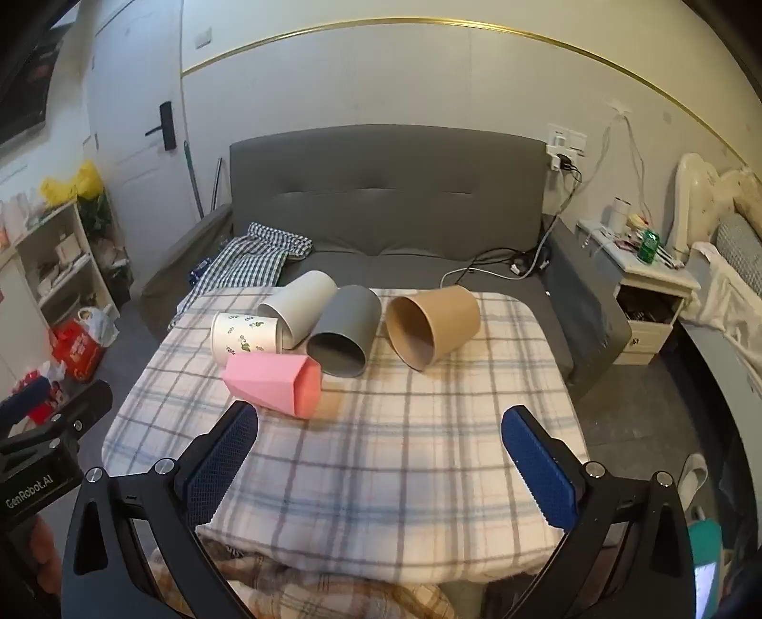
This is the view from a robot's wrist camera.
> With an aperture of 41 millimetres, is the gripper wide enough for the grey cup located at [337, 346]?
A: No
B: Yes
A: No
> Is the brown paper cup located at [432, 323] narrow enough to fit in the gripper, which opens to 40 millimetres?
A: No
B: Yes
A: No
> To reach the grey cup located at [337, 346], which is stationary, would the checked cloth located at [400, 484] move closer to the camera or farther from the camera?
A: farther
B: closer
A: farther
